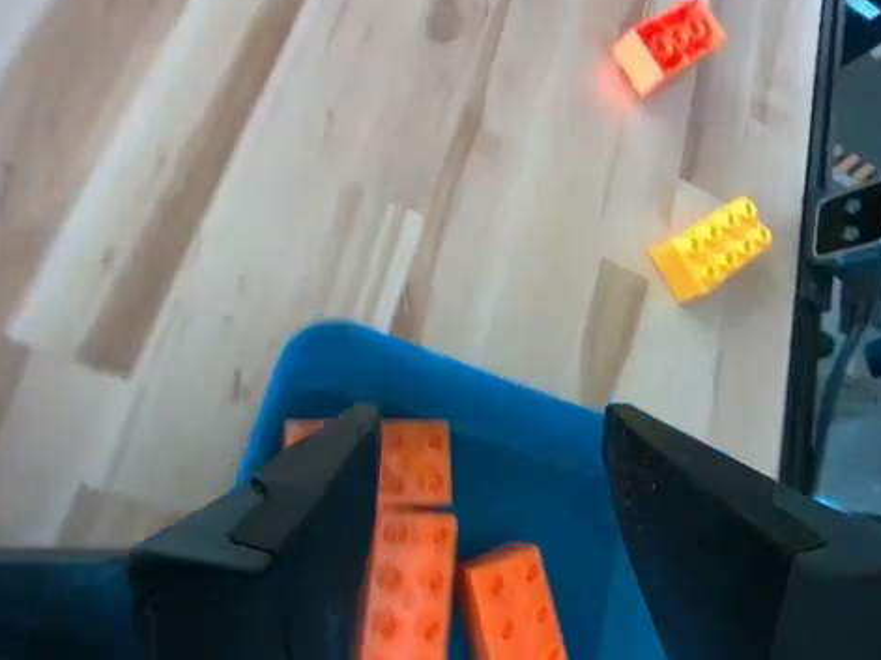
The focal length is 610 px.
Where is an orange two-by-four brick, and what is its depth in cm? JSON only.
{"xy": [511, 616], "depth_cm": 23.0}
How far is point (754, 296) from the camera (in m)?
0.345
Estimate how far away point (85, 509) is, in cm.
21.2
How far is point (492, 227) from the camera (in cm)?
29.4
